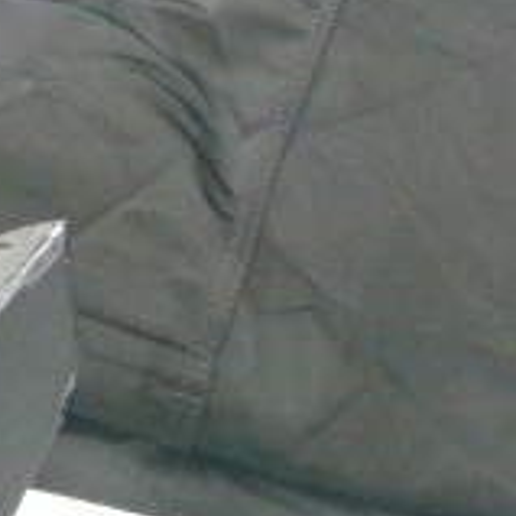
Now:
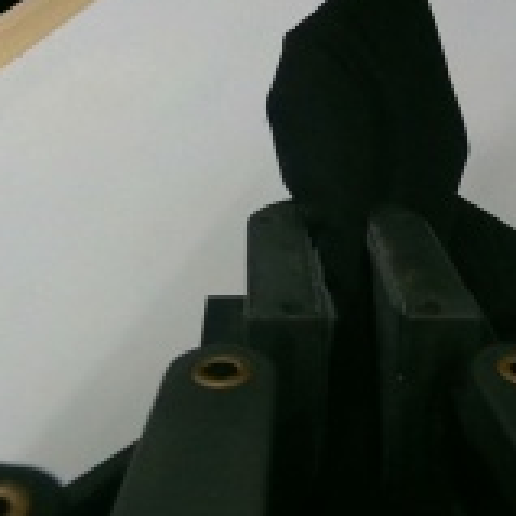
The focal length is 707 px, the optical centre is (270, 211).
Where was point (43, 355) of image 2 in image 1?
out of view
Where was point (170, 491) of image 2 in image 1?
on the gripper
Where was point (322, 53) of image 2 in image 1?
moved
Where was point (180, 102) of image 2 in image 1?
out of view
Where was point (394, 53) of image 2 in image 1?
moved
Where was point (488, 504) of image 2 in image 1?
on the gripper
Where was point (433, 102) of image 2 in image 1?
moved
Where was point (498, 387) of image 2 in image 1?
on the gripper
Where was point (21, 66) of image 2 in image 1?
out of view
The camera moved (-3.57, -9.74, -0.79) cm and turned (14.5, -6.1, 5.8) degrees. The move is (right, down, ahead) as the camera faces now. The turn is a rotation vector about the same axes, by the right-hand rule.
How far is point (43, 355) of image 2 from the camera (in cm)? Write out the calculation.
In image 1: out of view, so can't triangulate
Depth ≈ 28.2 cm
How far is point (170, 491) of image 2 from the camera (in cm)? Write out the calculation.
In image 1: it moves with the camera, so can't triangulate
Depth ≈ 5.4 cm
